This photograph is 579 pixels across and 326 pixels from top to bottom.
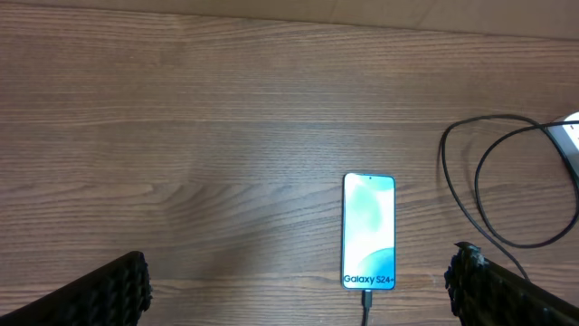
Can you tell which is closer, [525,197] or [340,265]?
[340,265]

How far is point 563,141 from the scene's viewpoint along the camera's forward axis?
462 mm

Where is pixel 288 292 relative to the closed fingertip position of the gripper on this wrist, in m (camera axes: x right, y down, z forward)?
(-0.002, 0.140, 0.298)

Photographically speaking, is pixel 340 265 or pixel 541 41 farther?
pixel 541 41

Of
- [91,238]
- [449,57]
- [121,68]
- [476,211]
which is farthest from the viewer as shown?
[449,57]

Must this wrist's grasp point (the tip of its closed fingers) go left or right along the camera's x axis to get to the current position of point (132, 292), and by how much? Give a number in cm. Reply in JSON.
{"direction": "left", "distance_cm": 4.6}

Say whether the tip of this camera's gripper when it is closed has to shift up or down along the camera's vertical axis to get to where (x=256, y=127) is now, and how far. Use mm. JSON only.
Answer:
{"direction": "up", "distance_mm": 86}

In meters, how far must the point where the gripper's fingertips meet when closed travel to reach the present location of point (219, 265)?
0.323

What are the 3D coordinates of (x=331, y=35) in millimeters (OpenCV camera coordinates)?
(65, -201, 462)

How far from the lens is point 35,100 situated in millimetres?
393

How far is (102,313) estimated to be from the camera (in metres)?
0.074

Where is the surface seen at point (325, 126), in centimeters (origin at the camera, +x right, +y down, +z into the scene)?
(5.2, -5.5, 43.7)

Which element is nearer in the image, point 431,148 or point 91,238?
point 91,238

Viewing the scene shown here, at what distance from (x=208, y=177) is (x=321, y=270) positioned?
0.200m

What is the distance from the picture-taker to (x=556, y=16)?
18.18 inches

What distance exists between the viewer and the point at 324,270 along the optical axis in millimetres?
404

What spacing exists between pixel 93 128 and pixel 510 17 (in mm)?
645

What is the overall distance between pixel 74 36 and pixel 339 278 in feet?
1.655

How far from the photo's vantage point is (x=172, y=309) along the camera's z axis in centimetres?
37.3

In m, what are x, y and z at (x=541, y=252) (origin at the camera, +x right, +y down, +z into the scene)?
(0.385, 0.136, 0.446)

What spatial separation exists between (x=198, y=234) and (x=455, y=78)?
1.521 ft

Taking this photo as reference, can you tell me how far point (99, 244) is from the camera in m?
0.374

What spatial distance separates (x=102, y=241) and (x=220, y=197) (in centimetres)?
15.8

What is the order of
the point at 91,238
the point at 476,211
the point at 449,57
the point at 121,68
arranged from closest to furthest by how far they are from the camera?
the point at 91,238 < the point at 121,68 < the point at 476,211 < the point at 449,57

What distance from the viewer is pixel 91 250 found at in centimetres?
37.2

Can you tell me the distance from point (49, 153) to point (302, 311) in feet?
1.297

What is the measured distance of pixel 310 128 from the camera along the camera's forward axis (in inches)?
17.06
